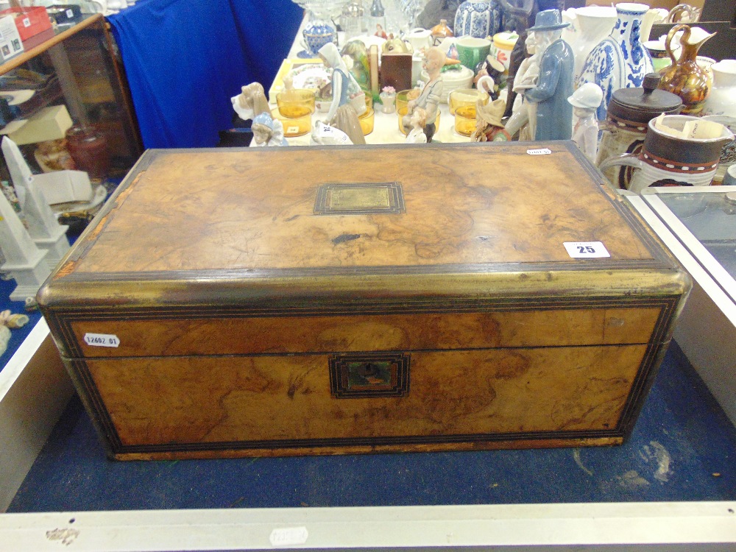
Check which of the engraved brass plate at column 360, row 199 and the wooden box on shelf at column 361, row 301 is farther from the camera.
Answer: the engraved brass plate
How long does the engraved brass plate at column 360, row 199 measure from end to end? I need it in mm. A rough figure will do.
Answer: 75 mm
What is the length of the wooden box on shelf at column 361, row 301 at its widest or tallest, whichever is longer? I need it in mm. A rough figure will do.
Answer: 508 mm
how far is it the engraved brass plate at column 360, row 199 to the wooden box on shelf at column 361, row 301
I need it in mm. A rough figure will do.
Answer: 125 mm
